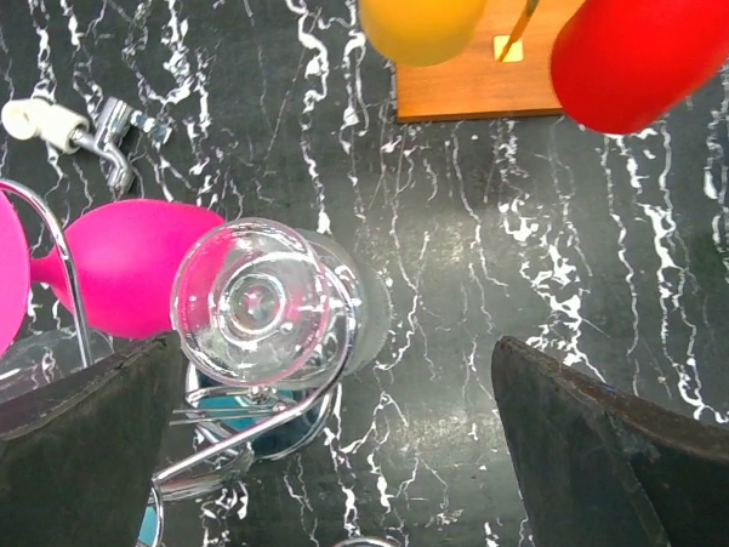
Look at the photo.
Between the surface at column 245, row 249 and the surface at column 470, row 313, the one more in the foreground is the surface at column 245, row 249.
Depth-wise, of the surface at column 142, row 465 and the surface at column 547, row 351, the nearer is the surface at column 142, row 465.
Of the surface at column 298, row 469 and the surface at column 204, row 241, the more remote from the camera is the surface at column 298, row 469.
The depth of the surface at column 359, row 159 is 51.4cm.
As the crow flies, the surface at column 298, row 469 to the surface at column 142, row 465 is 40.9cm.
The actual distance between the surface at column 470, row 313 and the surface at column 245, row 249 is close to 36.2cm.
